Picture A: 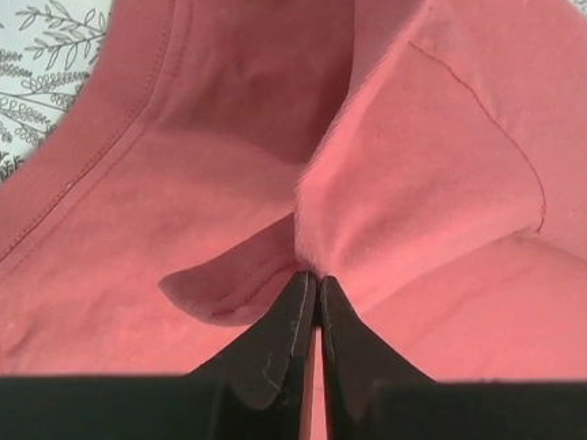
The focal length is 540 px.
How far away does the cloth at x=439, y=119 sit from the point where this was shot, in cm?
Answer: 26 cm.
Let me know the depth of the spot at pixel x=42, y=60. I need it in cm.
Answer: 20 cm.
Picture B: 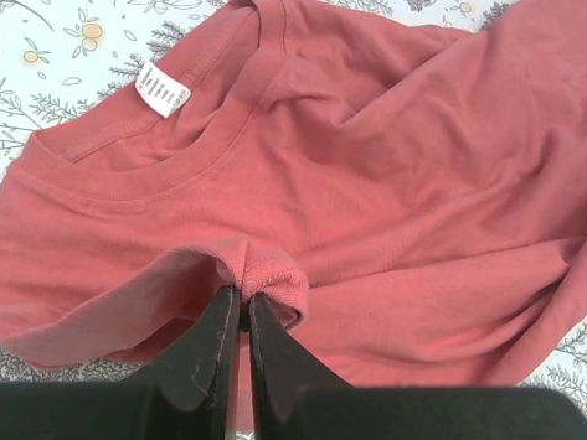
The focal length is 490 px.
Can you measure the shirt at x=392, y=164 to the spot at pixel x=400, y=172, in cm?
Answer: 1 cm.
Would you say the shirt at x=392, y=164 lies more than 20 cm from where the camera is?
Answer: Yes.
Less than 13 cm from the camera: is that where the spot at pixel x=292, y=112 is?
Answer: No.
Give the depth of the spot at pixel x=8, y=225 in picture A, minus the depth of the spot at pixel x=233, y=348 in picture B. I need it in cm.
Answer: 13 cm.
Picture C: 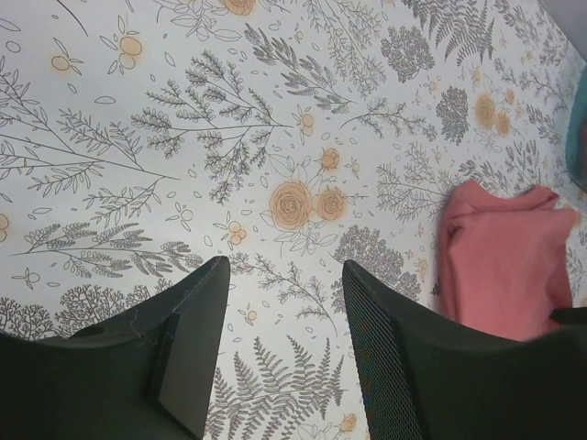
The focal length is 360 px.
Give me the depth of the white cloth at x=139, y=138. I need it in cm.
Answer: 23 cm.
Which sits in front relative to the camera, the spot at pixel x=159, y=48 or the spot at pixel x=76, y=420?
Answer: The spot at pixel x=76, y=420.
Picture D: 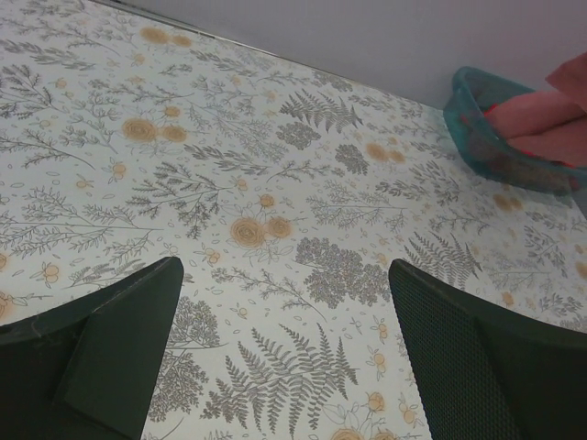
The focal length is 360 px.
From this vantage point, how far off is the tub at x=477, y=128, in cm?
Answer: 61 cm.
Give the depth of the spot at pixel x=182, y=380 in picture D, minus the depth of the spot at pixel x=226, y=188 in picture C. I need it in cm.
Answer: 4 cm.
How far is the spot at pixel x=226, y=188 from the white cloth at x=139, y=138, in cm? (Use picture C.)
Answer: 7 cm.
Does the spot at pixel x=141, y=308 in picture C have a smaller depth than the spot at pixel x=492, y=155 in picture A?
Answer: Yes.
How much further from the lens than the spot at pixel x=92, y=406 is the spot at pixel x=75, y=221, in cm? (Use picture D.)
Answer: 26 cm.
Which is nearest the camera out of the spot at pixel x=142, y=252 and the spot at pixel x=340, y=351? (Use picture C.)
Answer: The spot at pixel x=142, y=252.
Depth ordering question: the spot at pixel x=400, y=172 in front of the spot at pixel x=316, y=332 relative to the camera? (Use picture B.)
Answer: No.
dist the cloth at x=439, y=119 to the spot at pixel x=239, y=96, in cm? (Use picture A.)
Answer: 10 cm.
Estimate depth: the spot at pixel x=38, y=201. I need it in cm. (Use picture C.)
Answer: 21 cm.
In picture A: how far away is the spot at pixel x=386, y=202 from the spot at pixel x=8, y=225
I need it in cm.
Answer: 16 cm.
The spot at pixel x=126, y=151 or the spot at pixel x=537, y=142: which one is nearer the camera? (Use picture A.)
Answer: The spot at pixel x=126, y=151.
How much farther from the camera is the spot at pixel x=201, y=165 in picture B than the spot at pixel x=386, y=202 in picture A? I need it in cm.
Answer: 4 cm.
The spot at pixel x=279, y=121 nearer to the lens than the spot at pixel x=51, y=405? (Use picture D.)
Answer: No.
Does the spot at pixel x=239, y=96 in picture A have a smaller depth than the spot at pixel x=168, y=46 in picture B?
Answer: Yes.
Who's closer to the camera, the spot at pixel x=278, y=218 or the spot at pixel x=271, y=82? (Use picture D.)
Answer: The spot at pixel x=278, y=218.
